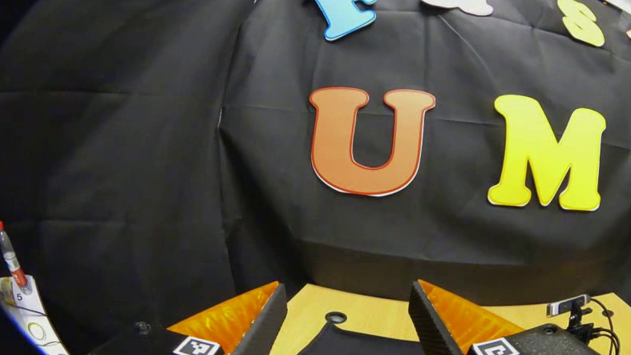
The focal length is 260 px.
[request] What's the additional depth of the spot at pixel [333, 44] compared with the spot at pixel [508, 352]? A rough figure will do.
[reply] Relative to the camera, the spot at pixel [333, 44] is deeper than the spot at pixel [508, 352] by 55 centimeters.
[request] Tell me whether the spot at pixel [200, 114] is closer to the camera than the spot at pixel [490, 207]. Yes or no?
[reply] no
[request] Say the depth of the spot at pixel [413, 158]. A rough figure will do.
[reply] The spot at pixel [413, 158] sits 53 centimeters from the camera.
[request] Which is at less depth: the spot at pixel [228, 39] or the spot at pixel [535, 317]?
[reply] Of the spot at pixel [228, 39] and the spot at pixel [535, 317], the lower depth value goes to the spot at pixel [535, 317].
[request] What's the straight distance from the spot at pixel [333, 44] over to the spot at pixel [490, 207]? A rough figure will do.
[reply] Measured in 3D, the distance from the spot at pixel [333, 44] to the spot at pixel [490, 207] is 60 centimeters.
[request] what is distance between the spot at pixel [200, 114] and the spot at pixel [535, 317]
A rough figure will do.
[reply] The distance of the spot at pixel [200, 114] from the spot at pixel [535, 317] is about 108 centimeters.
